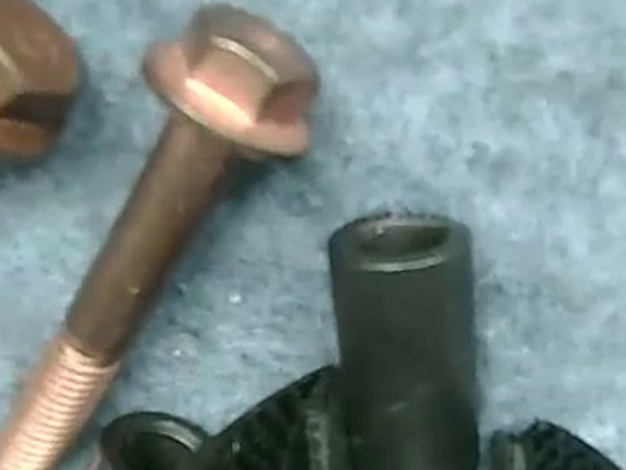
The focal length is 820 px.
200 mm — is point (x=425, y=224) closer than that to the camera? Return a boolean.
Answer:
true
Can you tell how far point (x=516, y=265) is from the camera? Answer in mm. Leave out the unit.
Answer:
104
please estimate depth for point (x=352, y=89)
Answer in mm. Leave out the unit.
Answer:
99
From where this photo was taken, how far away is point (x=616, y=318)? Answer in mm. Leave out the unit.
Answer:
105
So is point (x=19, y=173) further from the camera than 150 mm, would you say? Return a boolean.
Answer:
false
